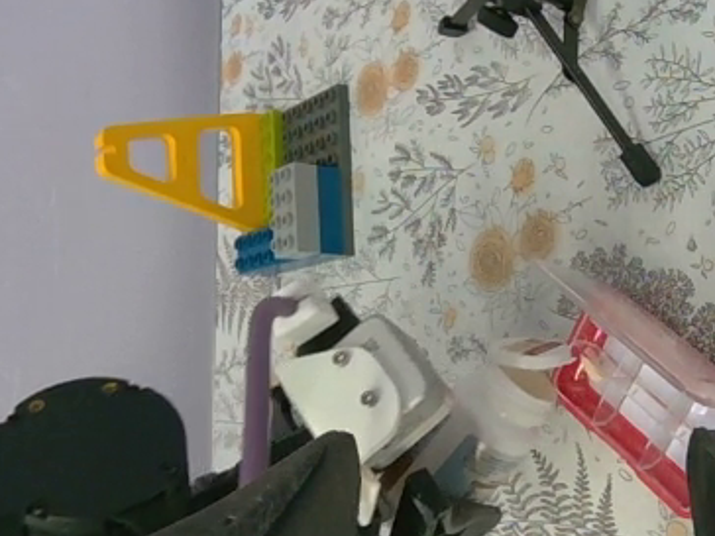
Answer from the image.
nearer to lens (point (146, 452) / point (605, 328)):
Point (146, 452).
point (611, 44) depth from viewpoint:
447 mm.
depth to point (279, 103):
743 mm.
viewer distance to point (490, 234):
521 mm.
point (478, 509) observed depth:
411 mm.
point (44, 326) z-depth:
836 mm.
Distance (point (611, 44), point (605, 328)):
158 mm.
